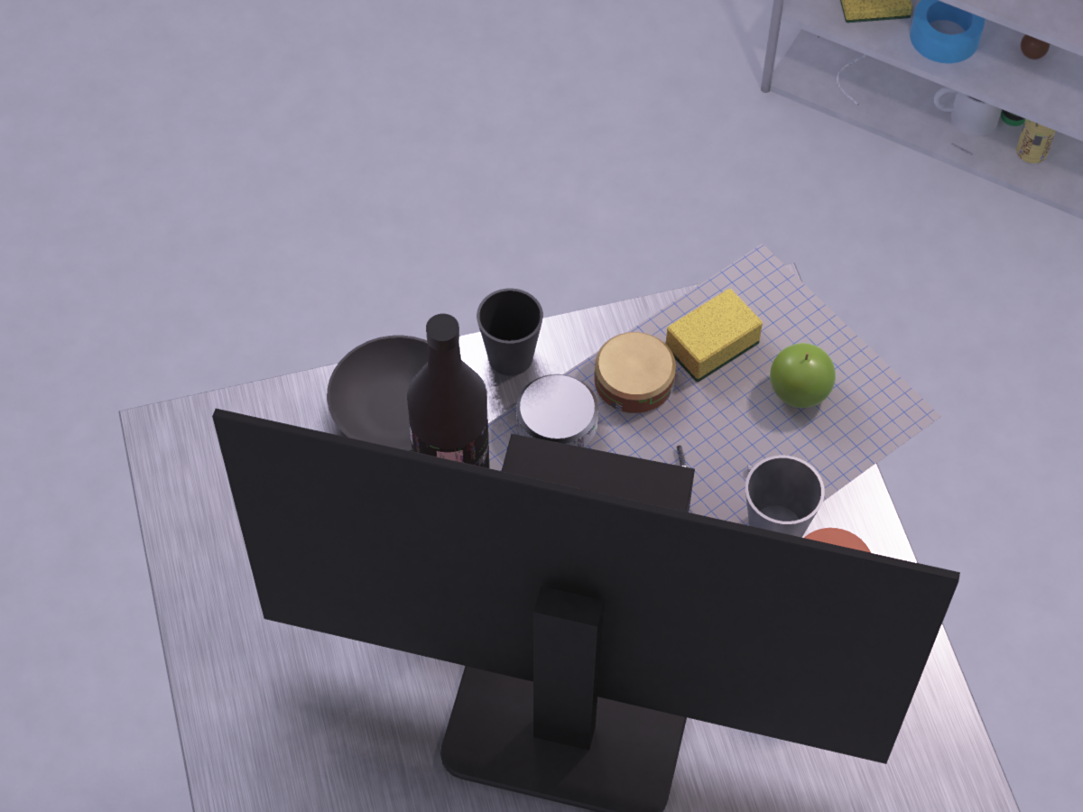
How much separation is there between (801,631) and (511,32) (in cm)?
214.0

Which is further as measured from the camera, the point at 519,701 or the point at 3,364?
the point at 3,364

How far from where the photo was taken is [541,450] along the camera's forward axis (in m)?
2.011

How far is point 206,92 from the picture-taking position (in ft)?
11.583

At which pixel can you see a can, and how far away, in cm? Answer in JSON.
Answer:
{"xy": [634, 372], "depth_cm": 211.2}

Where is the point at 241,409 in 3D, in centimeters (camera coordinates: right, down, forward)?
(-31.6, 0.3, 212.8)

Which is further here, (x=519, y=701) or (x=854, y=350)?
(x=854, y=350)

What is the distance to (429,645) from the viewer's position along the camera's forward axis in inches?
73.67

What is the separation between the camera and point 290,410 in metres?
2.127

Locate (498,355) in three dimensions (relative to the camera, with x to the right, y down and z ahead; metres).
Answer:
(-0.045, -0.053, 2.110)

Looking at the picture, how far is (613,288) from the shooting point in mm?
3314

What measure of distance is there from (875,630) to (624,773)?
0.375m

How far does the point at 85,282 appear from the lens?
3315mm

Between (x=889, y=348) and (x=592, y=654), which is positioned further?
(x=889, y=348)

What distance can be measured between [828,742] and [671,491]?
30.1cm

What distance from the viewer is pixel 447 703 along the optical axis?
195.3cm

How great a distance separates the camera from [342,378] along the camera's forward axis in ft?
6.969

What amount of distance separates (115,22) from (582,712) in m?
2.170
